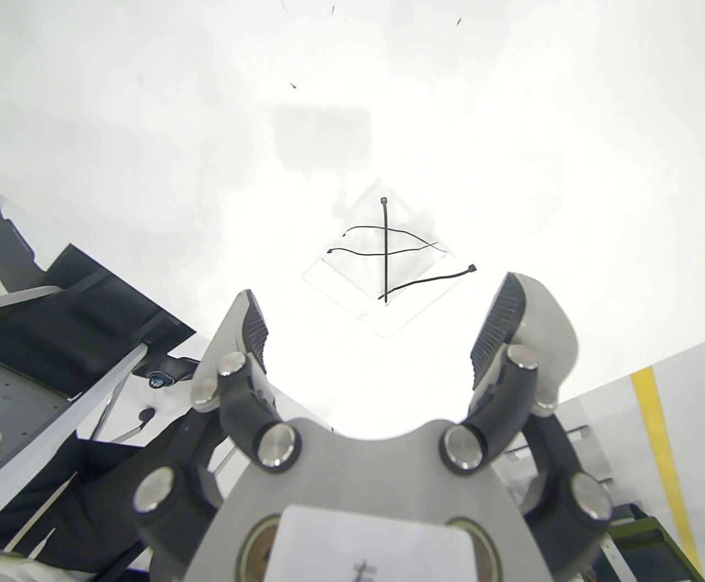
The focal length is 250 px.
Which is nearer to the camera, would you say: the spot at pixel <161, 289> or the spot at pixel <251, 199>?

The spot at pixel <251, 199>.

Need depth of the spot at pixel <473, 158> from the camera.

186 millimetres.

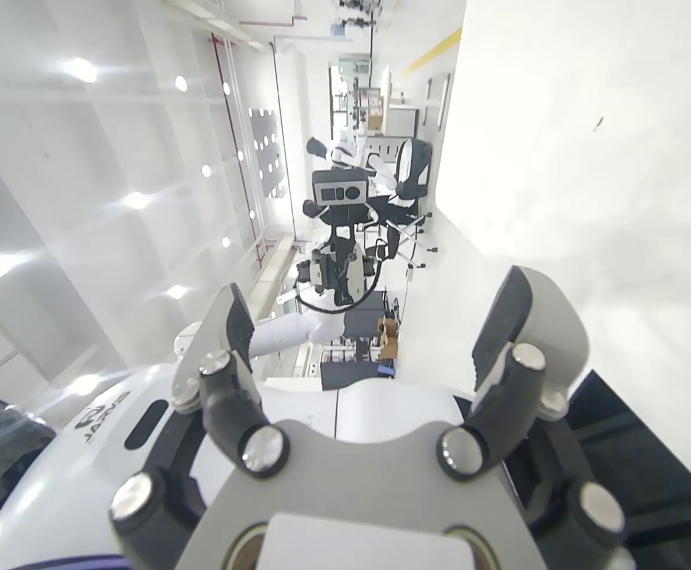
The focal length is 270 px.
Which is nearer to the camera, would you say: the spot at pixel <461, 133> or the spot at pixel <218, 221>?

The spot at pixel <461, 133>.

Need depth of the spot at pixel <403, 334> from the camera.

4517 millimetres.

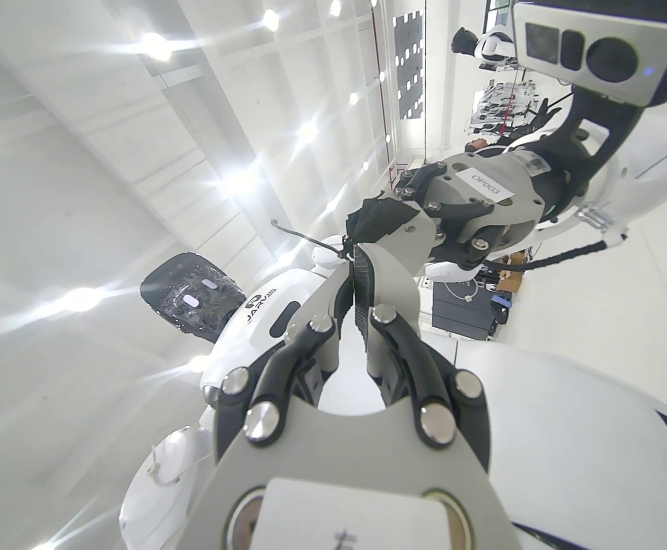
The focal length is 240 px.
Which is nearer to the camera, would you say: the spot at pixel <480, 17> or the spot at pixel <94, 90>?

The spot at pixel <94, 90>.

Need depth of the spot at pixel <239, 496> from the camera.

49 millimetres.

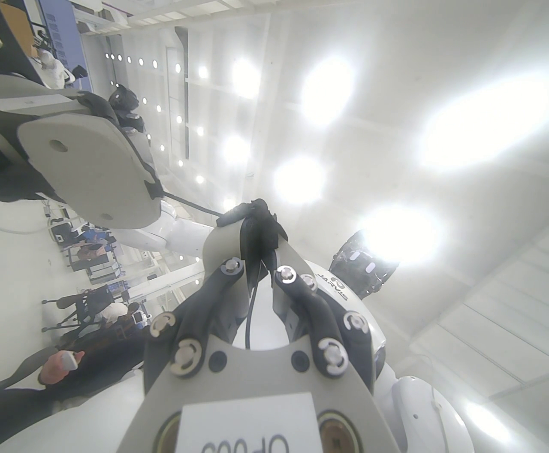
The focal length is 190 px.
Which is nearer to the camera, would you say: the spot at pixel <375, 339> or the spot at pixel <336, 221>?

The spot at pixel <375, 339>.

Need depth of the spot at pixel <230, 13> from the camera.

4073 millimetres.

